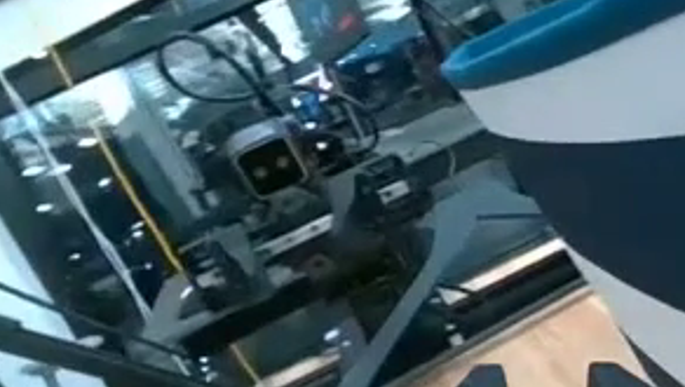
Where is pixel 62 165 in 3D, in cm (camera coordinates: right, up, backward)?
(-119.1, 11.0, -359.7)

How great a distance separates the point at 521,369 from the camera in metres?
0.607

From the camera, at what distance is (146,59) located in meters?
3.577

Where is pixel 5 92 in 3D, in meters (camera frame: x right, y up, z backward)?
(-1.392, 0.413, -3.564)

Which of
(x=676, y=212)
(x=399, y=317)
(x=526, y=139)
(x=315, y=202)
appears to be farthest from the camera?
(x=399, y=317)

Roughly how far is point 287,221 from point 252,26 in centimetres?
308.9

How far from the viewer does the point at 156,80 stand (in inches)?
141.32

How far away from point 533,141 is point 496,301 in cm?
50.2

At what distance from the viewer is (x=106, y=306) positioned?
3654mm

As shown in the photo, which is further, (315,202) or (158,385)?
(158,385)

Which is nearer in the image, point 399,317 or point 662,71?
point 662,71

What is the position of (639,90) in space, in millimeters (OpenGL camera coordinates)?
(69, 24, -168)

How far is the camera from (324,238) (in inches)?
23.81

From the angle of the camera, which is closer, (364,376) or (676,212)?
(676,212)

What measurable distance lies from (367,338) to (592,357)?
0.258 meters

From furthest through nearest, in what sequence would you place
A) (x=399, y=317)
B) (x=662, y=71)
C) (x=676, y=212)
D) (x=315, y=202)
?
(x=399, y=317) > (x=315, y=202) > (x=676, y=212) > (x=662, y=71)

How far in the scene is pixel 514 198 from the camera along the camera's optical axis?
0.745 metres

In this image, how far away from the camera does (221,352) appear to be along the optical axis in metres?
1.122

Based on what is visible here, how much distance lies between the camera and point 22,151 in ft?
11.752

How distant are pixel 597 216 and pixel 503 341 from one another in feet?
1.471

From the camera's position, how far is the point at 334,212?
1.916 ft

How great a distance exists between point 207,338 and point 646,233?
0.976 metres

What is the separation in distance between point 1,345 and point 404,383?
1.176ft
